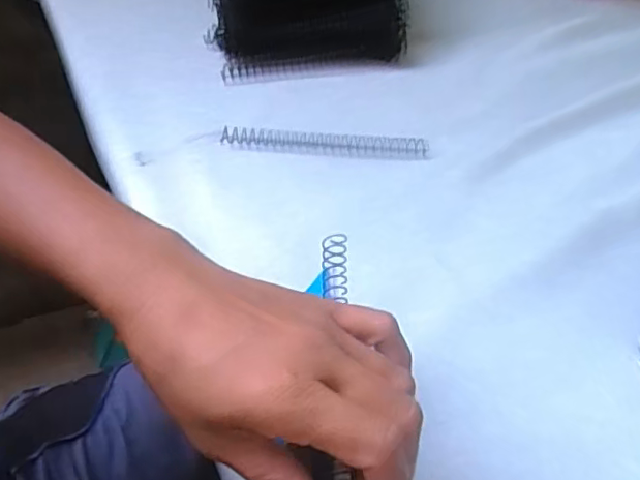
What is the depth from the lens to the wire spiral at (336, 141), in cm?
44.7
